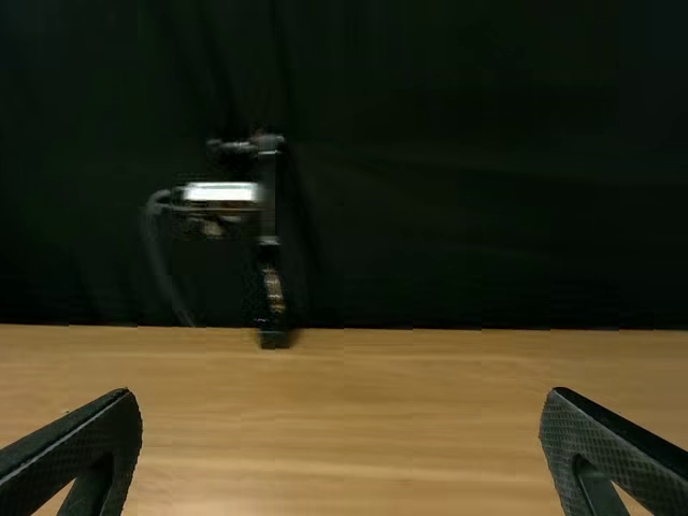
depth at the point at (504, 76) - 0.533 m
the point at (663, 196) range from camera - 0.559 m
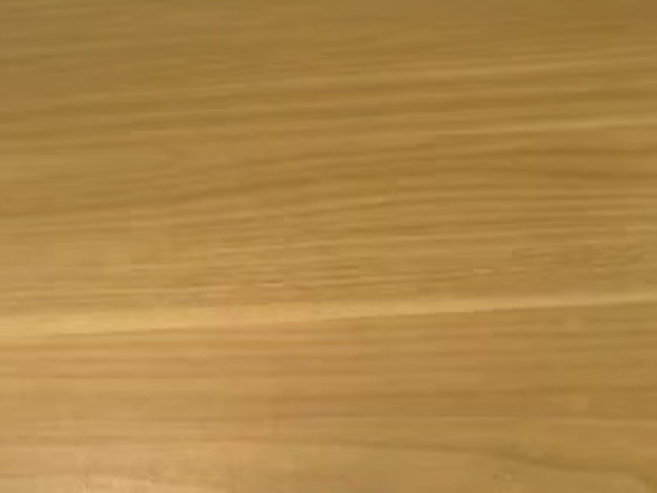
depth at the point at (603, 234) - 0.339 m
the point at (208, 84) range from camera - 0.437 m
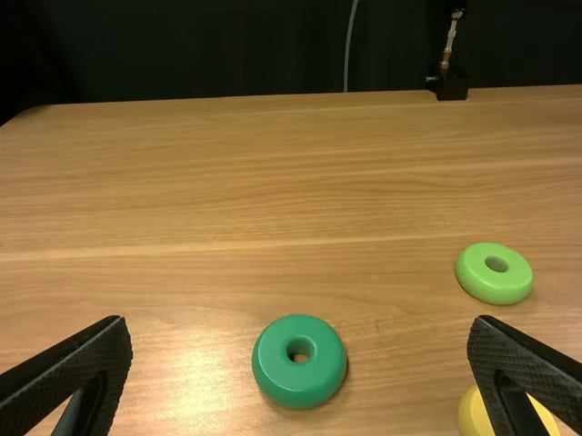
depth at the point at (144, 311) - 0.263 m
the point at (531, 219) range from camera - 0.331 m
